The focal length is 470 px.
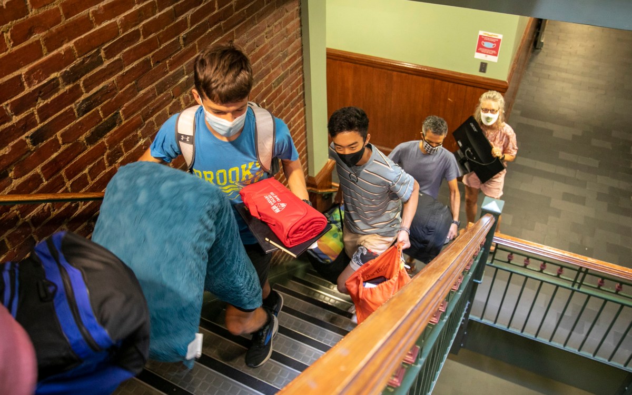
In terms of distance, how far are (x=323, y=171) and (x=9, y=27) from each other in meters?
3.24

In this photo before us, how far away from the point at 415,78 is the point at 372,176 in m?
3.69

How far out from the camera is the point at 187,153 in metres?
2.31

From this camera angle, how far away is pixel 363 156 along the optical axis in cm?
296

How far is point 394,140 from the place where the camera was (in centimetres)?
699

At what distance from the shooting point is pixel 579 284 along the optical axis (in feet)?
12.1

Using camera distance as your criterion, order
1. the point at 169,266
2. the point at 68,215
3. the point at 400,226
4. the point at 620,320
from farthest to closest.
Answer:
the point at 620,320
the point at 400,226
the point at 68,215
the point at 169,266

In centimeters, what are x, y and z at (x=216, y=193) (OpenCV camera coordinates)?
(-29, -1, 136)

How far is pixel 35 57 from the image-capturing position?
6.24 ft

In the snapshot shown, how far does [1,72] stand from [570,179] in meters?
6.71

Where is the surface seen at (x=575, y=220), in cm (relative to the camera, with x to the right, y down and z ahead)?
(329, 30, 590)

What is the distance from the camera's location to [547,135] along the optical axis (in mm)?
7324

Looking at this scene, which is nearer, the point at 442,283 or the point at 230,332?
the point at 442,283

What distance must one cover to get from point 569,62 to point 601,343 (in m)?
7.01

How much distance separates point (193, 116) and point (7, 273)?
1.31 m

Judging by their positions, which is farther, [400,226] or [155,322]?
[400,226]

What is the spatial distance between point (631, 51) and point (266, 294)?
32.8 feet

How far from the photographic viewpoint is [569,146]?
279 inches

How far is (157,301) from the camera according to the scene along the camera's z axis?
1306 mm

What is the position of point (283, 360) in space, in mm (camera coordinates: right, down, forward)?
(-200, 992, 2840)

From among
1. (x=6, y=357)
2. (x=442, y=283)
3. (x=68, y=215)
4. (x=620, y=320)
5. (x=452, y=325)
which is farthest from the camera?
(x=620, y=320)

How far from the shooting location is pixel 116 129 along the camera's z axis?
241 cm

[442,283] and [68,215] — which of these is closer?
[442,283]
